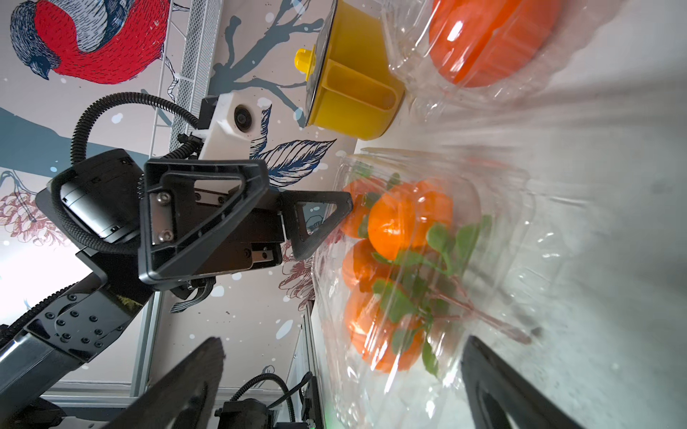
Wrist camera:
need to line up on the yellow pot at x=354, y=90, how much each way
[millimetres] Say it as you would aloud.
Thirteen millimetres to the right; eighty-one millimetres up

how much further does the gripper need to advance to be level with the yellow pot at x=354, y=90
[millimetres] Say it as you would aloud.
Two hundred fifty-six millimetres

